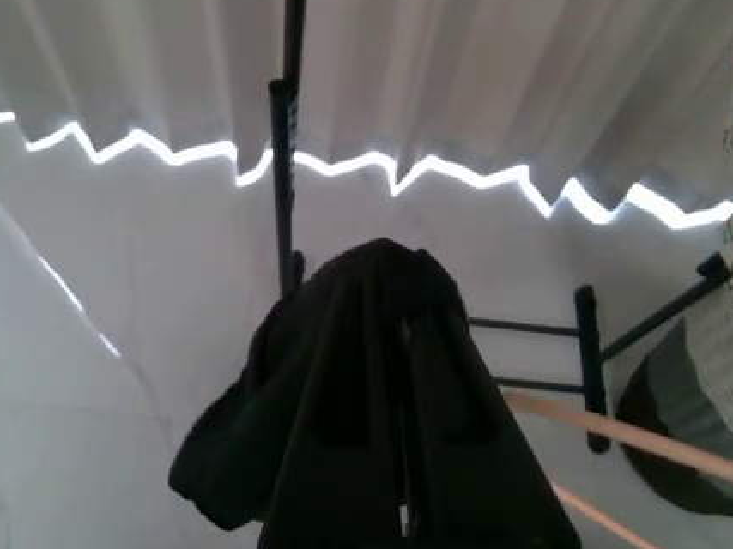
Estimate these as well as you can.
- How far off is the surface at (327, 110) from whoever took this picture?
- roughly 132 centimetres
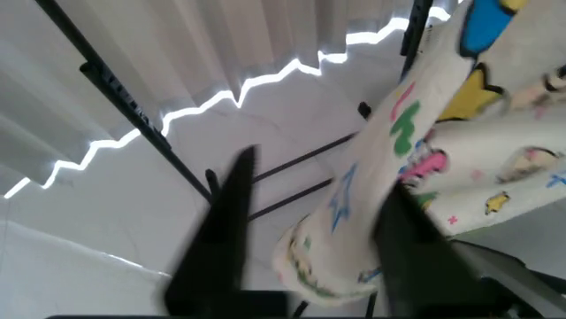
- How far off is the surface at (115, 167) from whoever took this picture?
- roughly 122 centimetres
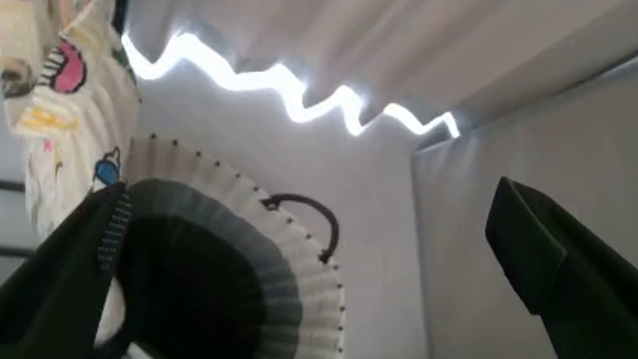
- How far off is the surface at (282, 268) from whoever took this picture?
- roughly 94 centimetres
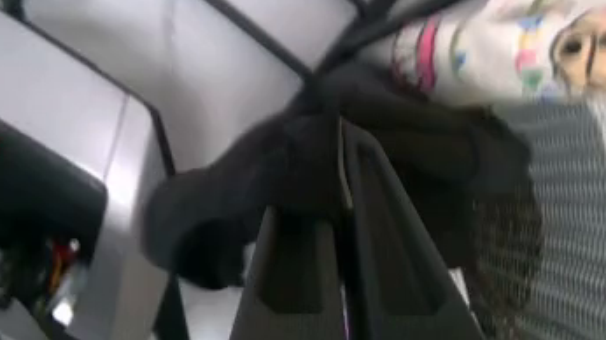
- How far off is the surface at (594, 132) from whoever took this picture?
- roughly 66 centimetres
